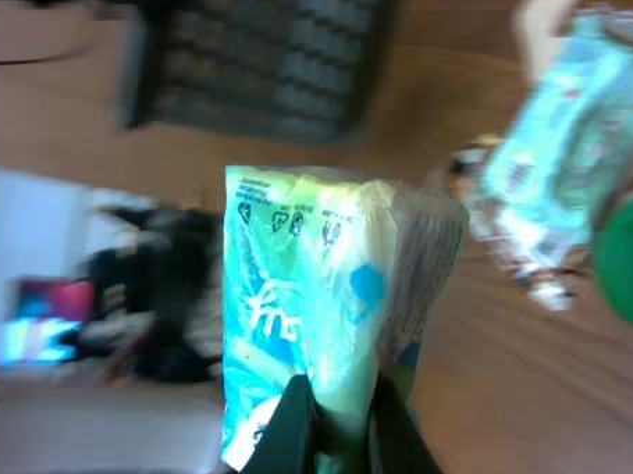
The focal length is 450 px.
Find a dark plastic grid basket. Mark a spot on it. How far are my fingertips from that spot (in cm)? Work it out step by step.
Where the fingertips would meet: pixel (355, 401), depth ~ 9.5 cm
Dark plastic grid basket: pixel (253, 64), depth ~ 48.1 cm
Forward = object depth - fingertip depth = 48.1 - 9.5 = 38.6 cm
Right of the fingertips ~ -10.9 cm
Down from the fingertips ~ -21.8 cm
Total distance = sqrt(forward**2 + right**2 + down**2) = sqrt(38.6**2 + (-10.9)**2 + (-21.8)**2) = 45.7 cm
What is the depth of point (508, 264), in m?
0.335
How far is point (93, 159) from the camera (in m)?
0.755
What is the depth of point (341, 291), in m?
0.078
